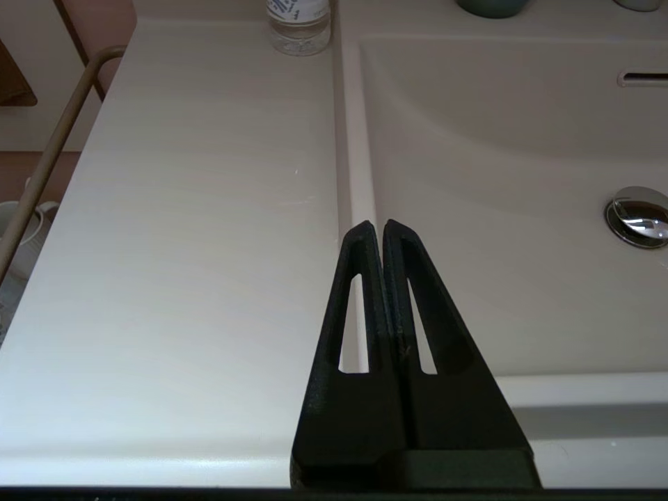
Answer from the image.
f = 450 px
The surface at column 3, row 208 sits 0.75 m from the camera.
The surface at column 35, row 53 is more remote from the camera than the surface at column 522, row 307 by 0.17 m.
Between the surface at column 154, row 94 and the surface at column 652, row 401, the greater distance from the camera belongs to the surface at column 154, row 94.
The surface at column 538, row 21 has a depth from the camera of 0.44 m.
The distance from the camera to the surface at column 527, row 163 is 0.49 m.
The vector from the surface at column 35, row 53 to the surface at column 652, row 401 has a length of 0.70 m.
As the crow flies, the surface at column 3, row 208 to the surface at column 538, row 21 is 0.83 m.
